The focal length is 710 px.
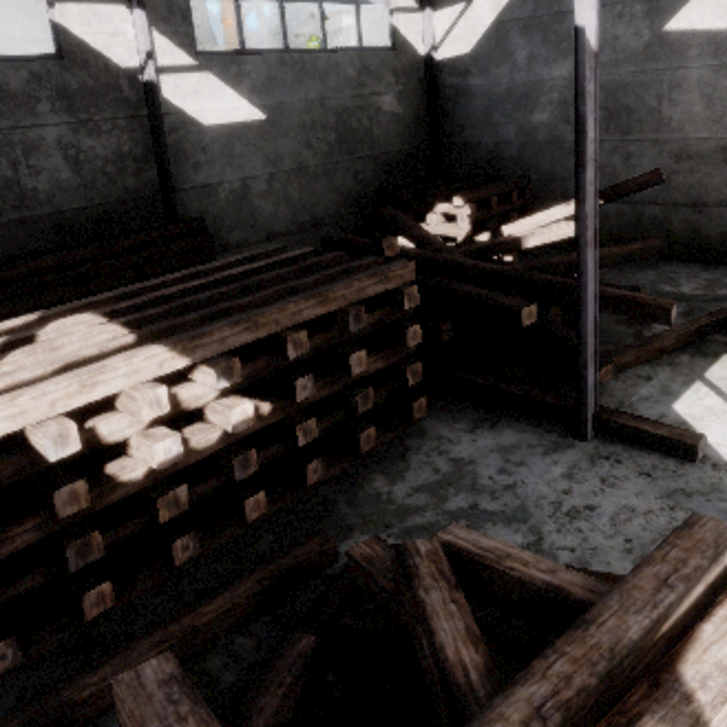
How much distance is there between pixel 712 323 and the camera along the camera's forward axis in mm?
10438

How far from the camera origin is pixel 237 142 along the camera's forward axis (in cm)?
1324

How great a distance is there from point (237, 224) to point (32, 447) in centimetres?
898

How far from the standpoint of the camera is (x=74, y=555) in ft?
17.9

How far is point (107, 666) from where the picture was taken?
5.19m

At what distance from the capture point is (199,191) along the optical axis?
42.3ft

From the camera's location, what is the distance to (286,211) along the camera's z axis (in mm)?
14463

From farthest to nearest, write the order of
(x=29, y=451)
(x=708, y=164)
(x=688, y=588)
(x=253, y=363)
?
(x=708, y=164)
(x=253, y=363)
(x=29, y=451)
(x=688, y=588)

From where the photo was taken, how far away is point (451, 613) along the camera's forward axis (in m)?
3.29

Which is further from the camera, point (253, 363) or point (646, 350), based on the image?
point (646, 350)

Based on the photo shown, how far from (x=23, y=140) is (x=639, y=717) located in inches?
434

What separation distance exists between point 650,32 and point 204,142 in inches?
351

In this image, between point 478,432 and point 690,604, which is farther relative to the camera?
point 478,432

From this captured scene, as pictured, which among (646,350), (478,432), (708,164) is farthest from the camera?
(708,164)

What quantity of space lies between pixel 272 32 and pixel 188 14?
3619 cm

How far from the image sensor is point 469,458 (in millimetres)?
7841

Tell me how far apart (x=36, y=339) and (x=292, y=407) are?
2487 mm

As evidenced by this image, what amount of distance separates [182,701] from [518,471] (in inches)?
202

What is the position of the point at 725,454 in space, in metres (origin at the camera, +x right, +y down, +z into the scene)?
(3.76, 0.89, 7.44)

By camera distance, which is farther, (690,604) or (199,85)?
(199,85)

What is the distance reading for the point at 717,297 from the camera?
1210 cm

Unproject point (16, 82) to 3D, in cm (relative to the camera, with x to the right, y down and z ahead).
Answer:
(-518, -423, 1021)

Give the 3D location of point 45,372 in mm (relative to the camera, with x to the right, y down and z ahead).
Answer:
(-2528, 34, 5685)
